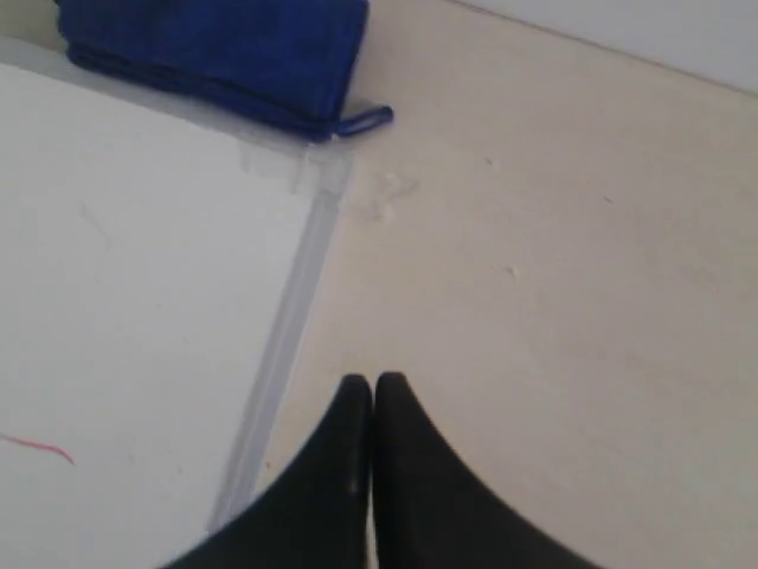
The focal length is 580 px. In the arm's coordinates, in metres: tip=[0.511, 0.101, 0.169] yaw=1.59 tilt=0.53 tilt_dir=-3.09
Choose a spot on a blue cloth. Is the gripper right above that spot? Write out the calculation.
Blue cloth: pixel (269, 59)
Where the gripper would land: (374, 383)
Error right in the picture ≈ -0.055 m
Error up in the picture ≈ 0.157 m
Picture right, in the arm's axes = (cos(yaw), sin(yaw)) = (cos(1.59), sin(1.59)) = (-0.019, 1.000)
Picture up, in the arm's axes = (-sin(yaw), cos(yaw)) = (-1.000, -0.019)
Move = error right × picture right + error up × picture up = -0.055 × (-0.019, 1.000) + 0.157 × (-1.000, -0.019) = (-0.156, -0.058) m
New position = tip + move = (0.511, 0.101) + (-0.156, -0.058) = (0.355, 0.043) m
Length of the move = √((-0.156)² + (-0.058)²) = 0.166 m
Lined up (within 0.02 m)? 0.166 ≥ 0.02, so no
